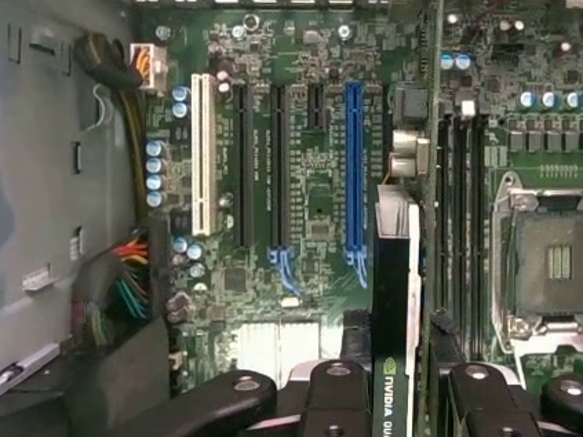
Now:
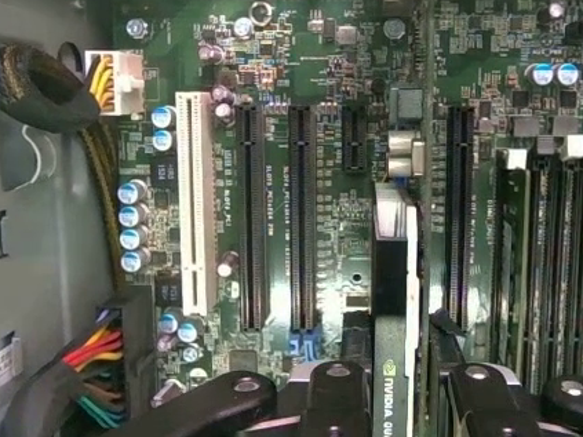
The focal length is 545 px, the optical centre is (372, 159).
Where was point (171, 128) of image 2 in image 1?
[186, 102]
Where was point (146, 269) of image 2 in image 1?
[164, 207]
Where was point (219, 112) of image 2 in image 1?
[222, 89]
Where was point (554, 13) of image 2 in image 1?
[451, 20]
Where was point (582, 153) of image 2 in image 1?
[472, 113]
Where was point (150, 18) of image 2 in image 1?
[172, 26]
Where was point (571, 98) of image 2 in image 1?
[468, 80]
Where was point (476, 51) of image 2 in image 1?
[401, 48]
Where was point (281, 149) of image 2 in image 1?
[265, 117]
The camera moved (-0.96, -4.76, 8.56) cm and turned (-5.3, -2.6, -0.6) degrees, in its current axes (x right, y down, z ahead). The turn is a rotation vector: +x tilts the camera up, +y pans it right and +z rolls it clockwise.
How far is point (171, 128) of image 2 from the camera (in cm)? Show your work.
In image 1: (186, 102)
Lens distortion: small
Without the rotation = (186, 102) rotated by (5.3, 2.6, 0.6) degrees = (212, 50)
Parallax in y = 50 - 128 = -78 px
Pixels from centre = 50 - 159 = -109 px
Depth = (focal length * move down - pixels from centre * move ahead) / parallax = (545 * (-4.76) - (-109) * 8.56) / (-78) = (-2594.2 - (-933.04)) / (-78) = -1661.16 / (-78) = 21.3 cm
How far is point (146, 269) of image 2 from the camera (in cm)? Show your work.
In image 1: (164, 207)
Lens distortion: small
Without the rotation = (164, 207) rotated by (5.3, 2.6, 0.6) degrees = (192, 154)
Parallax in y = 154 - 269 = -115 px
Pixels from centre = 154 - 159 = -5 px
Depth = (focal length * move down - pixels from centre * move ahead) / parallax = (545 * (-4.76) - (-5) * 8.56) / (-115) = (-2594.2 - (-42.8)) / (-115) = -2551.4 / (-115) = 22.2 cm
